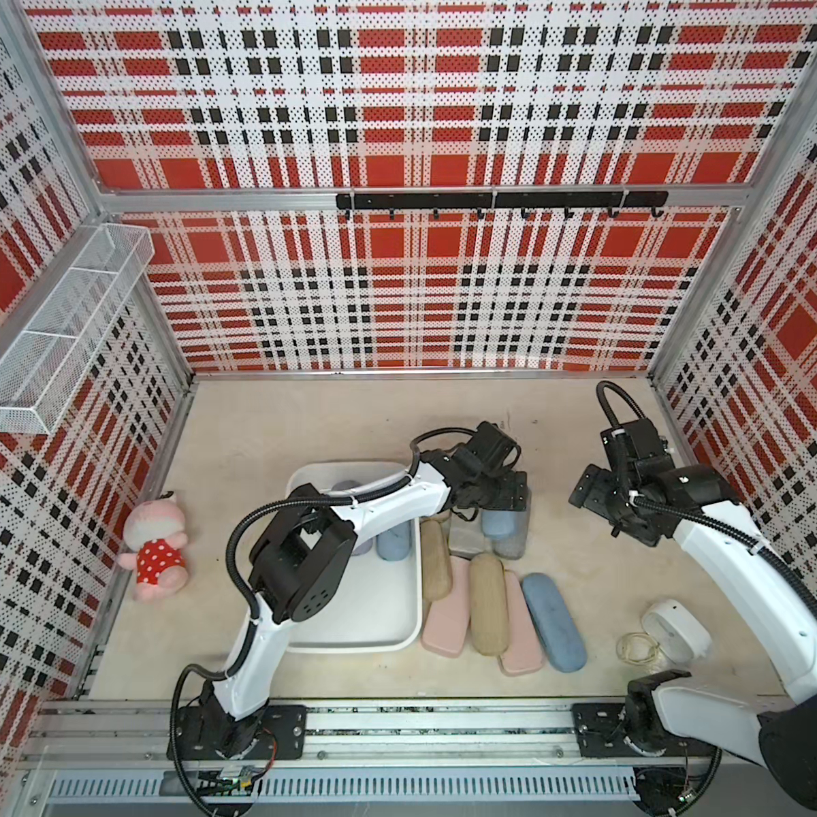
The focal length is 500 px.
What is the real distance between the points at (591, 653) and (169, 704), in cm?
66.4
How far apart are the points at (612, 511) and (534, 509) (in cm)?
30.6
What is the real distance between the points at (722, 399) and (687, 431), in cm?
14.5
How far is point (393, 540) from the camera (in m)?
0.925
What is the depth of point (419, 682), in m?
0.808
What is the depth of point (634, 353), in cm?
123.1
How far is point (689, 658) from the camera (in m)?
0.755
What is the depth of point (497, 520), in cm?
90.3
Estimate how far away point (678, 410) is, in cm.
119.4
